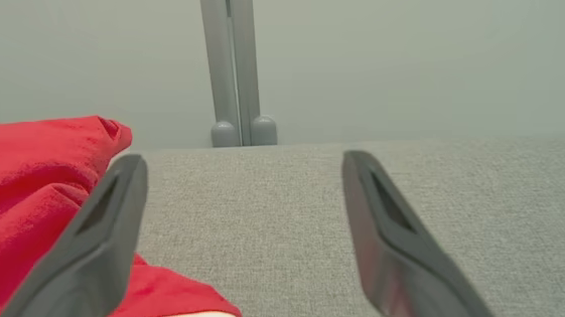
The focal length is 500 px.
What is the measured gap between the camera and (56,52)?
0.660 metres

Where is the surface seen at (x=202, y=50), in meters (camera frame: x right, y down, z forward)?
(-0.110, -0.149, 0.672)

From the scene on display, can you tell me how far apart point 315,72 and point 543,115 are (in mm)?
323

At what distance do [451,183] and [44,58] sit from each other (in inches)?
22.16

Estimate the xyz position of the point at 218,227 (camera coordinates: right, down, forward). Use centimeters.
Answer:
(-4.3, 4.7, 33.2)

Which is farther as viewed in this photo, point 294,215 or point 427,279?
point 294,215

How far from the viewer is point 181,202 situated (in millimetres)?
360

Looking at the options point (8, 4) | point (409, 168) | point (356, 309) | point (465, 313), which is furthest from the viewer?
point (8, 4)

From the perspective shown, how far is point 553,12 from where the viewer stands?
0.652 meters

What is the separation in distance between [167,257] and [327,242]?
3.95 inches

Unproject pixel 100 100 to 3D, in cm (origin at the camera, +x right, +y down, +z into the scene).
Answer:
(-26.9, -8.5, 70.5)

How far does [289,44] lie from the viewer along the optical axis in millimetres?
672

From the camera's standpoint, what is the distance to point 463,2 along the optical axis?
0.643 metres

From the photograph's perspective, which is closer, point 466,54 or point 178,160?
point 178,160

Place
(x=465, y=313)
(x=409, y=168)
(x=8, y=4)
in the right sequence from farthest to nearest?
1. (x=8, y=4)
2. (x=409, y=168)
3. (x=465, y=313)

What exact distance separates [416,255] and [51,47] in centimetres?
68.9

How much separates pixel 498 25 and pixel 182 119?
446mm

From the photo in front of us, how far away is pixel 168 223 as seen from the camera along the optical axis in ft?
1.105

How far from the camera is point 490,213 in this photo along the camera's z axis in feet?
1.134

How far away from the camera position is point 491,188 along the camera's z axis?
0.372 m

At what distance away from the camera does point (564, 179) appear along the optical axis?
387 mm

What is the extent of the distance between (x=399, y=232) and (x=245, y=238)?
0.788 ft

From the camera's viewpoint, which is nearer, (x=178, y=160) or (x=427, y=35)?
(x=178, y=160)
